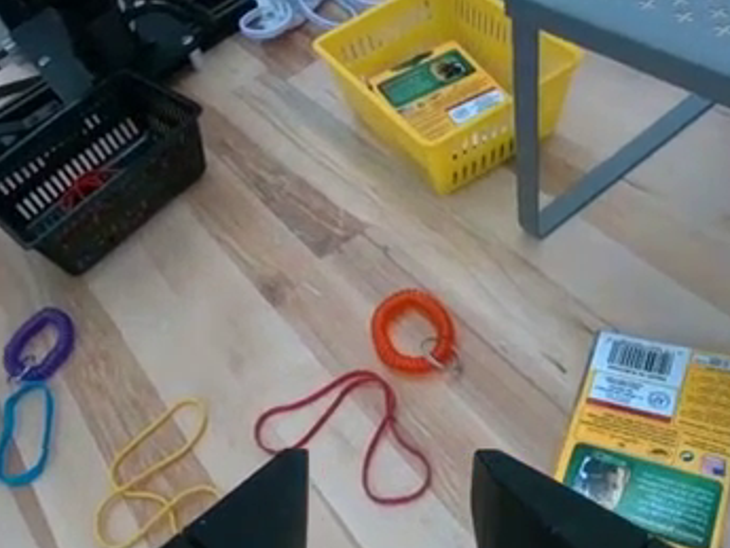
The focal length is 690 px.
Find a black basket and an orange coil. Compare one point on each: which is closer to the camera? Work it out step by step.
Black basket: at (130, 176), depth ≈ 47.2 cm
Orange coil: at (407, 301), depth ≈ 40.2 cm
Compare the depths: 40.2 < 47.2
Closer to the camera: orange coil
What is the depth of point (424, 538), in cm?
32.7
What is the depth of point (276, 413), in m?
0.39
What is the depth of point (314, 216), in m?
0.47
